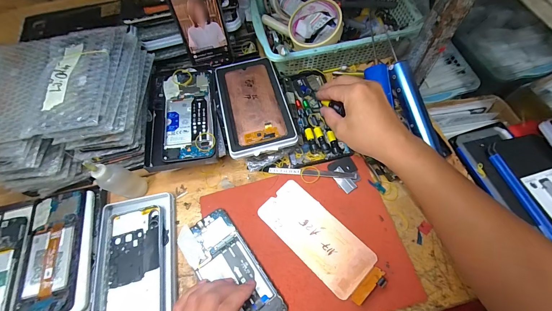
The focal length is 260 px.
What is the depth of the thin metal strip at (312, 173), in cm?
39.1
